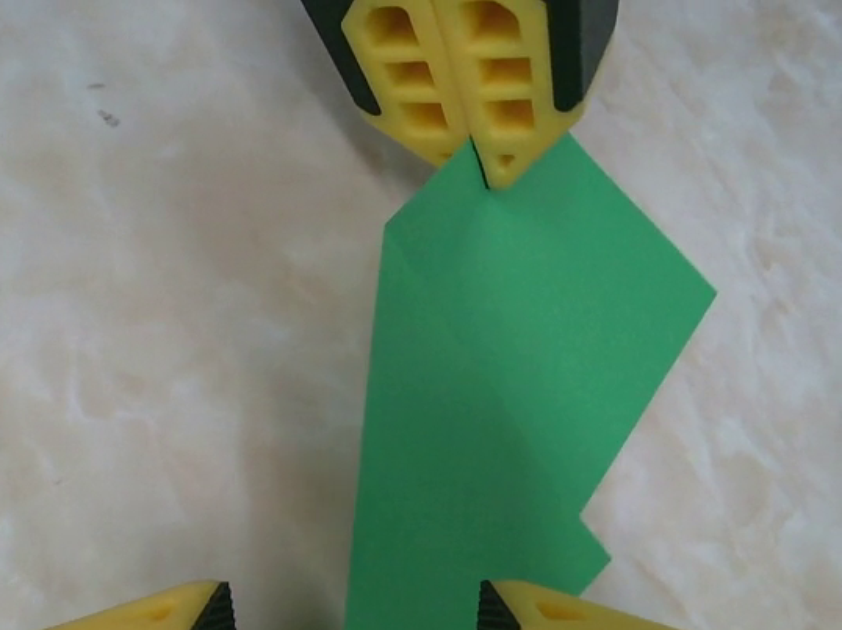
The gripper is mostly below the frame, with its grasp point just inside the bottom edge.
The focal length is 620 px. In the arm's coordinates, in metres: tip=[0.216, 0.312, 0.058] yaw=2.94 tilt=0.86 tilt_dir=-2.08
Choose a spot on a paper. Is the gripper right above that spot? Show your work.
Paper: pixel (510, 388)
Spot straight below the gripper: (284, 610)
Gap right in the image ≈ 0.053 m
Gap up in the image ≈ 0.053 m
Image right, in the arm's axes = (cos(yaw), sin(yaw)) = (cos(2.94), sin(2.94)) = (-0.980, 0.200)
Image up, in the arm's axes = (-sin(yaw), cos(yaw)) = (-0.200, -0.980)
Move = gap right * image right + gap up * image up = 0.053 * (-0.980, 0.200) + 0.053 * (-0.200, -0.980) = (-0.063, -0.041) m
Target = tip + move = (0.216, 0.312) + (-0.063, -0.041) = (0.153, 0.271) m
Distance to move = sqrt((-0.063)^2 + (-0.041)^2) = 0.075 m
Lined up (within 0.02 m)? 0.075 >= 0.02, so no
